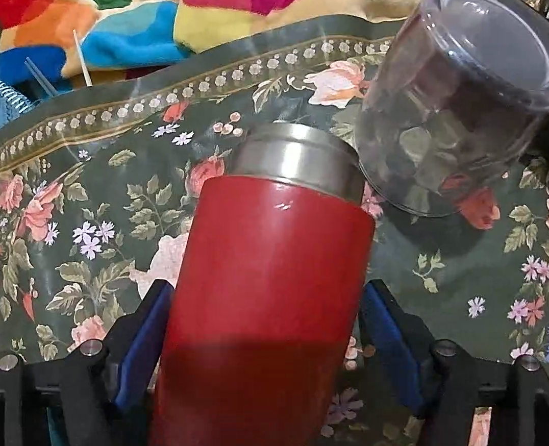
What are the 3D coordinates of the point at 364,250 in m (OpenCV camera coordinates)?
(0.027, 0.009, 0.093)

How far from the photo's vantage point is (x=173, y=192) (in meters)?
0.15

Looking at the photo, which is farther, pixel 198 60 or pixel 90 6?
pixel 90 6

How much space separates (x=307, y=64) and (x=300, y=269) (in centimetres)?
23.6

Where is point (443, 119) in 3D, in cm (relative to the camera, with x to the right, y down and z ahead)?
(5.1, -3.1, 8.1)

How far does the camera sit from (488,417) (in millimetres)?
109

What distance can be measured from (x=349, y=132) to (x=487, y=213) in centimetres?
8.2

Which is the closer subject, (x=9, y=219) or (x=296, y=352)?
(x=296, y=352)

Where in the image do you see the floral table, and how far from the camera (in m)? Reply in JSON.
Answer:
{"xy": [64, 232], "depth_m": 0.155}

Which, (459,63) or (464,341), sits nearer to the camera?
(459,63)

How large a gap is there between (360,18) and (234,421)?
0.34 meters

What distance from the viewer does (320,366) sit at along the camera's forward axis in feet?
0.27

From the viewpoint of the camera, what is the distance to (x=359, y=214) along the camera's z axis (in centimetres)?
9.0

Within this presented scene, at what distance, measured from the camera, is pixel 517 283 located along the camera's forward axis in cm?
12.2

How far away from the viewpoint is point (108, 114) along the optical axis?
11.01 inches

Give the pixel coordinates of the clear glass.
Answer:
(457, 100)

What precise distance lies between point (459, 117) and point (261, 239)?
67 mm

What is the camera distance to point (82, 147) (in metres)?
0.28

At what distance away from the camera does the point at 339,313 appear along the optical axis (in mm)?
86
